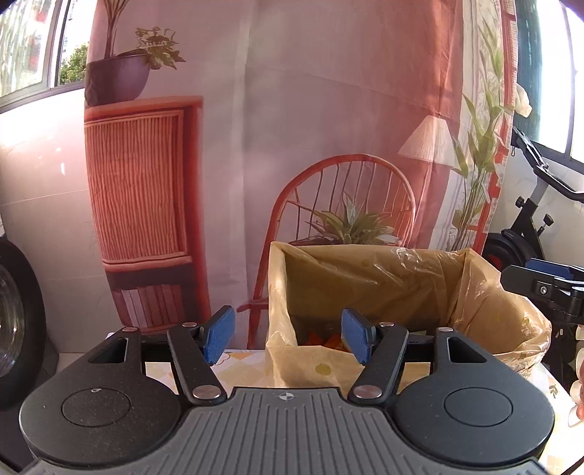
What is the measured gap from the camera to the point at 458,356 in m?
0.076

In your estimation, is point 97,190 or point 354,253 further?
point 97,190

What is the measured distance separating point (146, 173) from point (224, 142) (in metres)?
0.139

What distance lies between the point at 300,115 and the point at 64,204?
2.369ft

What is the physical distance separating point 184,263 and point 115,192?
0.606 ft

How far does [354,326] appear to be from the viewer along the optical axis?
115 millimetres

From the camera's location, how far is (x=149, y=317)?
0.510m

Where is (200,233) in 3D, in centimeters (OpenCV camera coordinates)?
(-15.7, -2.5, 47.7)

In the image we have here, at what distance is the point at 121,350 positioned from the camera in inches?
3.12

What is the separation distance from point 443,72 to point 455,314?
571 mm

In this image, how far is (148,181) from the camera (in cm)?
39.8

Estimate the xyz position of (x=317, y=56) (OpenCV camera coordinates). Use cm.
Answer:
(5.4, -34.2, 40.2)

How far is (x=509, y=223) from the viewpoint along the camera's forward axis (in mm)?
1011

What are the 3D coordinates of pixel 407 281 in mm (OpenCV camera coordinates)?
(167, 48, 350)

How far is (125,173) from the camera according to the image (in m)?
0.379

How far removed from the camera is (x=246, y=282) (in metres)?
0.573

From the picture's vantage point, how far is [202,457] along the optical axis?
1.53 inches

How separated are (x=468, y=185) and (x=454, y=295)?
53.7 cm

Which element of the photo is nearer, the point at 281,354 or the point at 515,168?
the point at 281,354

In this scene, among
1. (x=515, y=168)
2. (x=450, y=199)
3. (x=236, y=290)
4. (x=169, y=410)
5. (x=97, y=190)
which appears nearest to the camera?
(x=169, y=410)

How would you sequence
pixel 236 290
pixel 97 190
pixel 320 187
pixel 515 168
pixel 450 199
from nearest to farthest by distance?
pixel 97 190, pixel 320 187, pixel 236 290, pixel 450 199, pixel 515 168

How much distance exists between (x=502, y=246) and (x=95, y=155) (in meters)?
1.465

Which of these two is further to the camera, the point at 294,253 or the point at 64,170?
the point at 64,170
